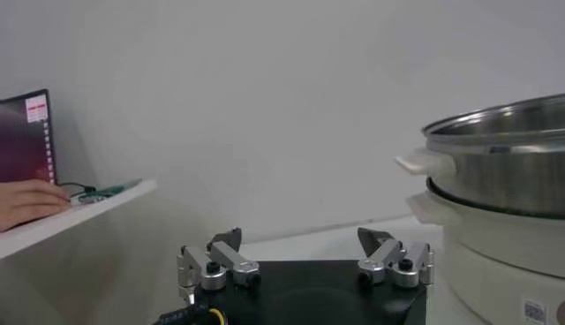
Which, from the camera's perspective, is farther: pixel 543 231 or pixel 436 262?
pixel 436 262

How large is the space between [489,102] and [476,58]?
94 mm

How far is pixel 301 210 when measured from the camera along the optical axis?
686 mm

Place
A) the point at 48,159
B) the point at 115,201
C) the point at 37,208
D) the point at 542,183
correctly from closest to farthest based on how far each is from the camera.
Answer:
1. the point at 542,183
2. the point at 37,208
3. the point at 115,201
4. the point at 48,159

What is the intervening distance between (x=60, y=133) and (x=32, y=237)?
0.490m

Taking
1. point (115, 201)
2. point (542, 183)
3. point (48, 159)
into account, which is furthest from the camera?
point (48, 159)

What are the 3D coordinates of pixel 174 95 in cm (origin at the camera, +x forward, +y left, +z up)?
(68.0, 26.1, 16.3)

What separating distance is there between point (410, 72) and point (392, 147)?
15.9 cm

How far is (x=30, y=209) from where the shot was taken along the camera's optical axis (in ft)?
1.356

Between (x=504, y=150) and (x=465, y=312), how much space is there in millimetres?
216

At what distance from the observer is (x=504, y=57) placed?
573 millimetres

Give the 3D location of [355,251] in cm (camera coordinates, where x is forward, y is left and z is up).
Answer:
(55.7, -13.5, -16.5)

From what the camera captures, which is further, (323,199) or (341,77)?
(323,199)

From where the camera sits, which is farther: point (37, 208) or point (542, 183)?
point (37, 208)

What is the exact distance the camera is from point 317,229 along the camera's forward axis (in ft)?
2.255

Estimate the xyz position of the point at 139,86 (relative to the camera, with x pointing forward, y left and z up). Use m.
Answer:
(0.687, 0.347, 0.188)

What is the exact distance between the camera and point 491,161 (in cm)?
25.9

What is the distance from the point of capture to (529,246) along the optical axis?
0.253 meters

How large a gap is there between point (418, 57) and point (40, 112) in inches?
34.13

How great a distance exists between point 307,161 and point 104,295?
2.247ft

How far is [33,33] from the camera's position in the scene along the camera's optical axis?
70.4 centimetres

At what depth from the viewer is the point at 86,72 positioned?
0.701m

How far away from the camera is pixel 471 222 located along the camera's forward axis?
0.296 m
